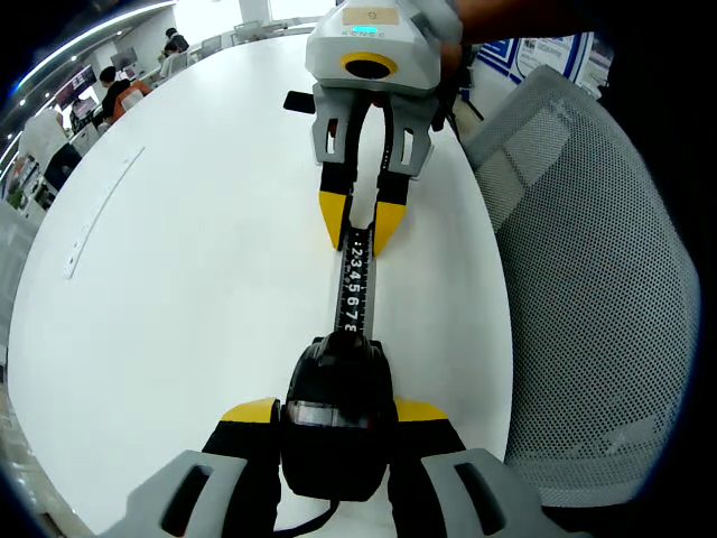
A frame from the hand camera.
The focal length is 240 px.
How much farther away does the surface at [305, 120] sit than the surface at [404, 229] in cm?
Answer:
7.7 cm.
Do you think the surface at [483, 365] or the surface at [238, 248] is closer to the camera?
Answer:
The surface at [483, 365].
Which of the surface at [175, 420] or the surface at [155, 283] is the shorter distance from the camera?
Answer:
The surface at [175, 420].
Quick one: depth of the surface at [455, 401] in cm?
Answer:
15.3 cm.
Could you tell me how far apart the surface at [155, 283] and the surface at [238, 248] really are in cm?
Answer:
10.3 cm.
